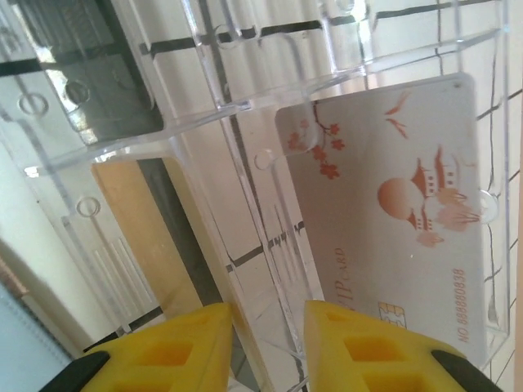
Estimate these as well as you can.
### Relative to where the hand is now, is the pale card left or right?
I'm going with right.

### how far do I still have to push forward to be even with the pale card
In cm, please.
Something like 1.3 cm.

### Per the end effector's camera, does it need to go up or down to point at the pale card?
Looks like up.

